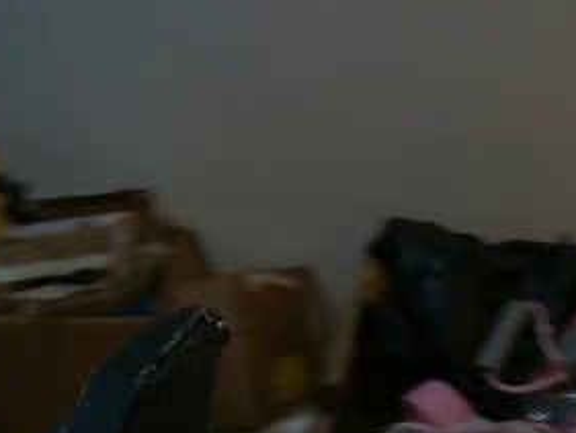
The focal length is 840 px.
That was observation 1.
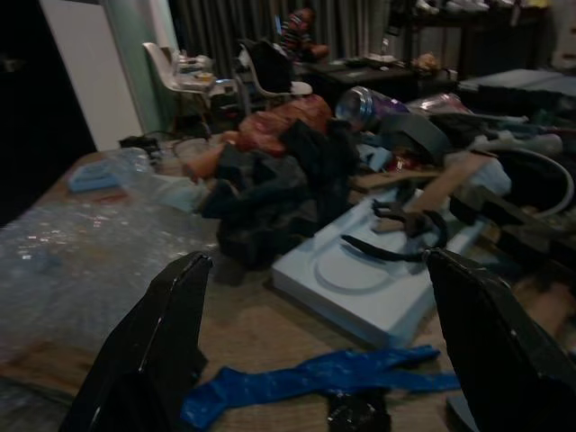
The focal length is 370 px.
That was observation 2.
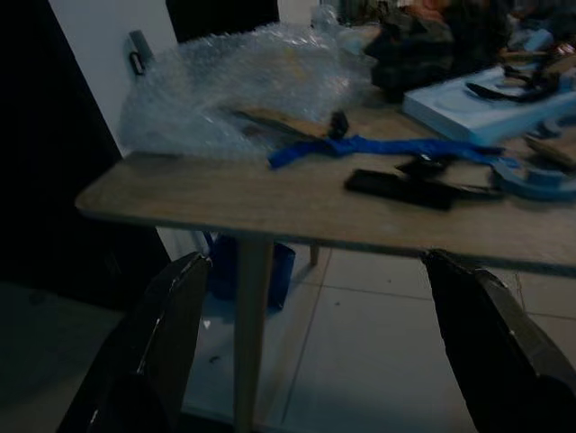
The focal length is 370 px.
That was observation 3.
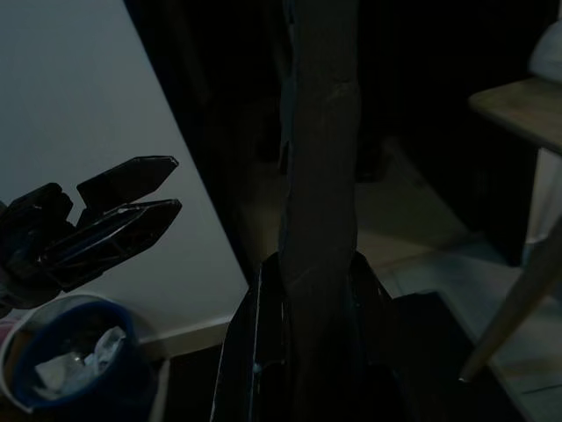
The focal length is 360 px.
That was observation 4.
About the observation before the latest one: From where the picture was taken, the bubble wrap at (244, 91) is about 40 cm away.
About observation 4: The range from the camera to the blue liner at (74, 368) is 88 cm.
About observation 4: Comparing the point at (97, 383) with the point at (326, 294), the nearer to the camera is the point at (326, 294).
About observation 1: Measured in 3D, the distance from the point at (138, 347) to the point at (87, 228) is 104 cm.
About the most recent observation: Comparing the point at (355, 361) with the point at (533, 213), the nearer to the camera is the point at (355, 361).
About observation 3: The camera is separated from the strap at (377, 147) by 37 cm.
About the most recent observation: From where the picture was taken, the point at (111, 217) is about 21 cm away.
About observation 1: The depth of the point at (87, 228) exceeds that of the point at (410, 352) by 20 cm.
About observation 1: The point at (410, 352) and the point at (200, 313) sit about 82 cm from each other.
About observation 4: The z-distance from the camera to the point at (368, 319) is 7 cm.
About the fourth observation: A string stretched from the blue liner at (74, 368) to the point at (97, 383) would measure 11 cm.
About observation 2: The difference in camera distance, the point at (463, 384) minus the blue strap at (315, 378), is -12 cm.
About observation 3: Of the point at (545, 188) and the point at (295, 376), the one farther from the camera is the point at (295, 376).
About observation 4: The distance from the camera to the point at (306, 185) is 8 cm.
